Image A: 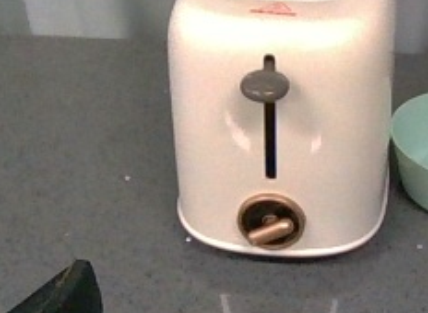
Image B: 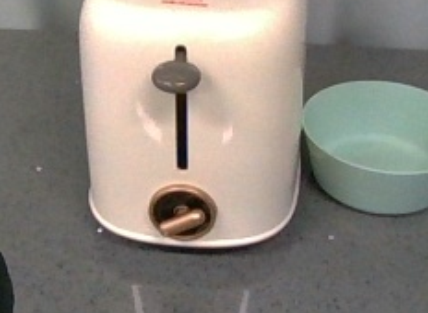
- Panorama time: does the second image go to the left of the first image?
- No
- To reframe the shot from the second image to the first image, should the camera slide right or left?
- Left
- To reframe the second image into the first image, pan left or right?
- Left
